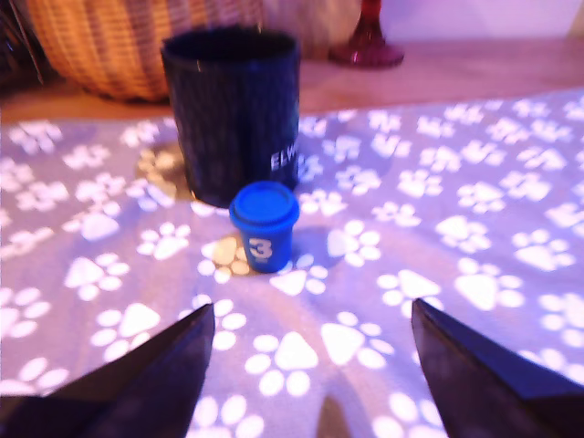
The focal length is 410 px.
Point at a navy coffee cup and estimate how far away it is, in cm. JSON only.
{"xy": [232, 77], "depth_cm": 21.8}
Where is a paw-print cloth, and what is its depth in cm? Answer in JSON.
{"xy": [449, 205], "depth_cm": 27.5}
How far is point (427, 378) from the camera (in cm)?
11.3
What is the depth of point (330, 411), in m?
0.168
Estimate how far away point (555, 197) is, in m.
0.281
